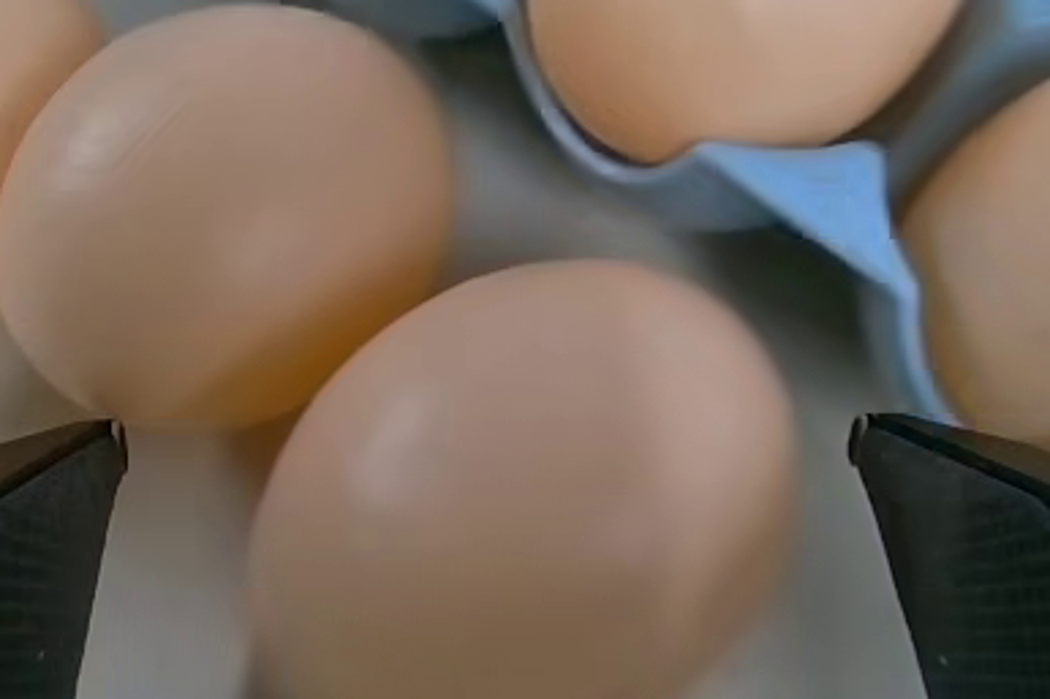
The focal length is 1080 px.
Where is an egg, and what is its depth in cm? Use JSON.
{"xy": [523, 526], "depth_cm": 7.9}
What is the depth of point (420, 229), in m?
0.104
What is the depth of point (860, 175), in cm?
9.7
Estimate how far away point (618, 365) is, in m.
0.089
